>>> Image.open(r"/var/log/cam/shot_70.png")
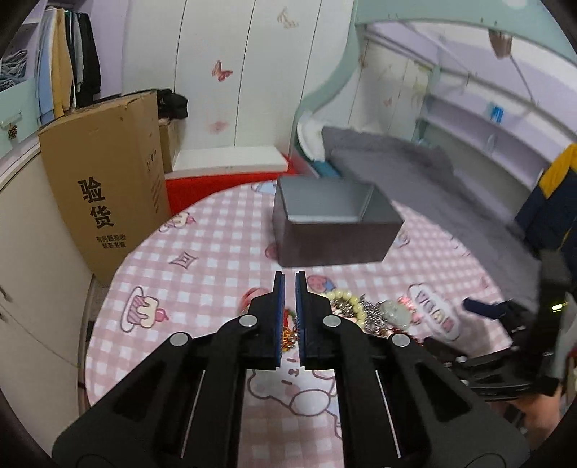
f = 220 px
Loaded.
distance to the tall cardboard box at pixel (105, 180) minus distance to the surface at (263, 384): 40.0 cm
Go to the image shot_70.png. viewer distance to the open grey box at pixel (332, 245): 23.4 cm
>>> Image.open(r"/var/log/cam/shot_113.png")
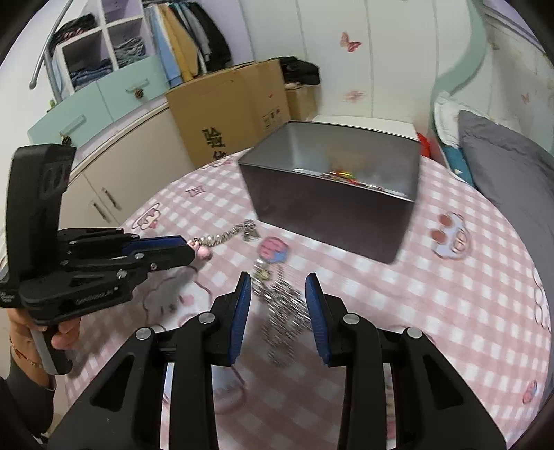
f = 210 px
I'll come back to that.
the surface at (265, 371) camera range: 11.6 cm
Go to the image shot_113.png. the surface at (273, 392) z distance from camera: 10.5 cm
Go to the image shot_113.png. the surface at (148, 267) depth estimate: 13.0 cm
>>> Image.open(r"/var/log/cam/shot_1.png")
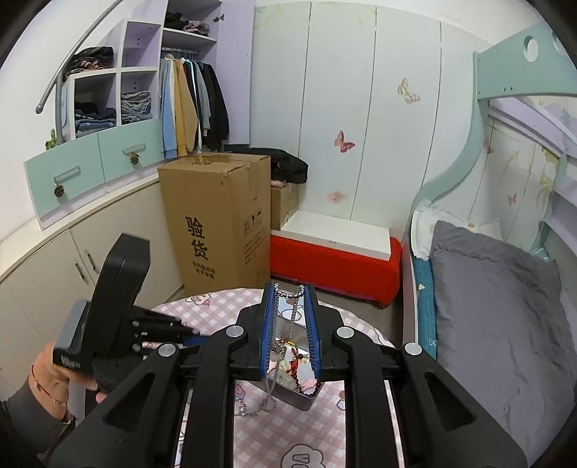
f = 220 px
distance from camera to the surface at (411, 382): 5.1 cm
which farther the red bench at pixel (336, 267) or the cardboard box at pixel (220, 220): the red bench
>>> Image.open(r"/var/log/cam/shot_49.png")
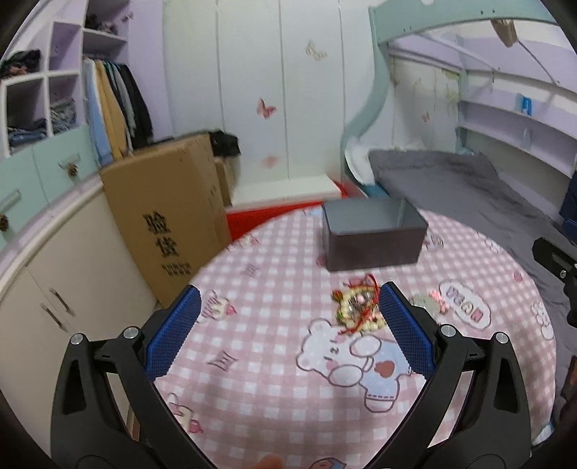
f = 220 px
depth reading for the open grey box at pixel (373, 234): 26.2 cm
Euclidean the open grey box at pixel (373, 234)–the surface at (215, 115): 130.5 cm
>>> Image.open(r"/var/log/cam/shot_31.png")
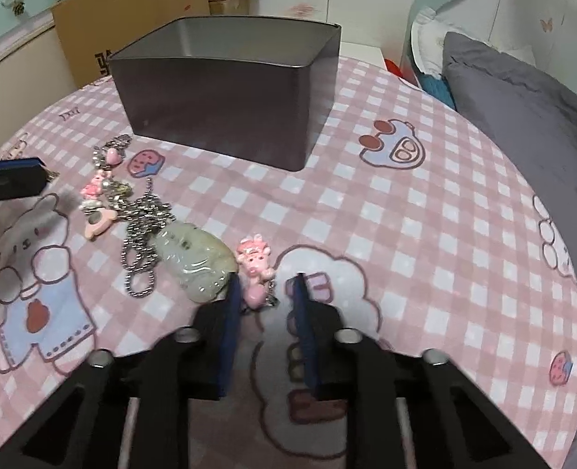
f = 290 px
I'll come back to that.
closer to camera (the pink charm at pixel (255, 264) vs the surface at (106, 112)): the pink charm at pixel (255, 264)
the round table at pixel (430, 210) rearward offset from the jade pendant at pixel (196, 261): 3.1 cm
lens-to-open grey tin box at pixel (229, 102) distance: 14.2 cm
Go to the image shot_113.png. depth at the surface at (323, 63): 97.1 cm
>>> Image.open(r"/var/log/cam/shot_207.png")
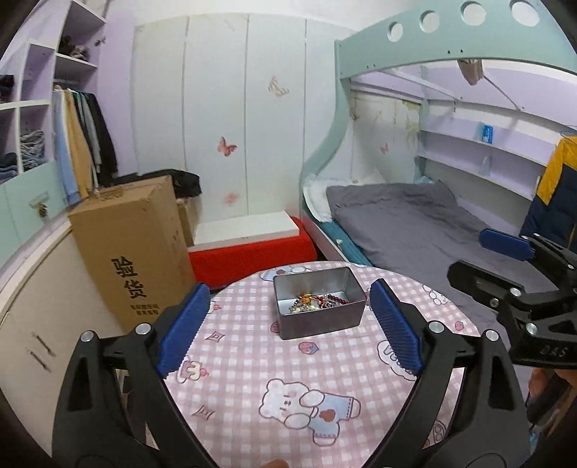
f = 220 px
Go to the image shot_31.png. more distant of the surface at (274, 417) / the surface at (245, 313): the surface at (245, 313)
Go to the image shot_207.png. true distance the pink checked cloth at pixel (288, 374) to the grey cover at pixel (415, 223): 110.2 cm
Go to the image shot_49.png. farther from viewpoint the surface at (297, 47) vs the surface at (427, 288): the surface at (297, 47)
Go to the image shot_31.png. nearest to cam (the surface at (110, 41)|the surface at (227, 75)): the surface at (227, 75)
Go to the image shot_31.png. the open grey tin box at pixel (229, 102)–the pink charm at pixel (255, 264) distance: 8.6 cm
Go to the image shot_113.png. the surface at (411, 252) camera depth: 15.3 cm
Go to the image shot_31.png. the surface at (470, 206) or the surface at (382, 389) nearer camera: the surface at (382, 389)
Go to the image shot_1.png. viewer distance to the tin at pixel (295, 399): 21.6 cm
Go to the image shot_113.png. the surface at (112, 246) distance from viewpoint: 14.4 cm
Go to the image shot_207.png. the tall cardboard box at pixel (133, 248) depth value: 69.2 cm
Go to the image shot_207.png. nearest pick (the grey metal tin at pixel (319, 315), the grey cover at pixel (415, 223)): the grey metal tin
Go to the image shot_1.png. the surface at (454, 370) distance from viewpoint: 42.2 cm
